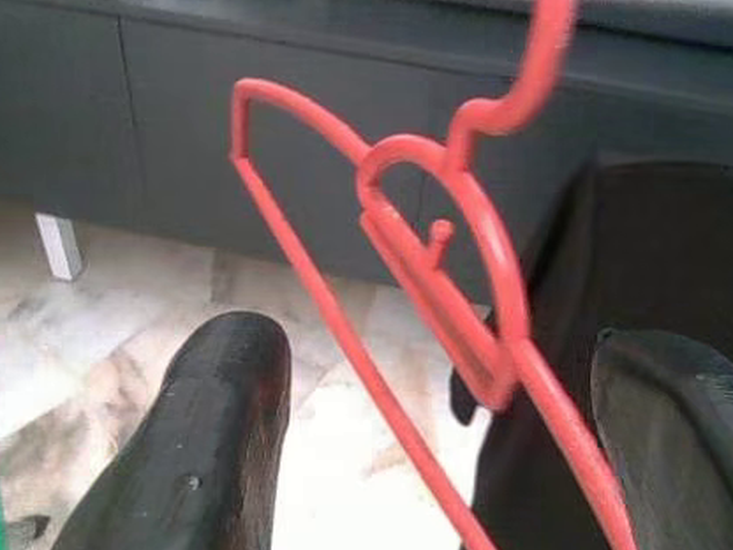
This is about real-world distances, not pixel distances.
The distance of the spot at pixel (353, 492) from the spot at pixel (78, 134) is about 586 mm.
The distance of the spot at pixel (198, 23) from the spot at pixel (29, 325) is about 600 mm.
The distance of the spot at pixel (60, 376) from the spot at pixel (23, 298) is about 192 mm.
Looking through the camera, the spot at pixel (78, 134) is about 918 mm away.
Of the two, the spot at pixel (353, 492) and the spot at pixel (198, 23), the farther is the spot at pixel (353, 492).
The spot at pixel (60, 376) is at a depth of 1058 mm.
From the viewpoint of this photo, the spot at pixel (60, 274) is 1210 mm away.
The estimated depth of the spot at pixel (29, 325) from the camera is 1129 mm.
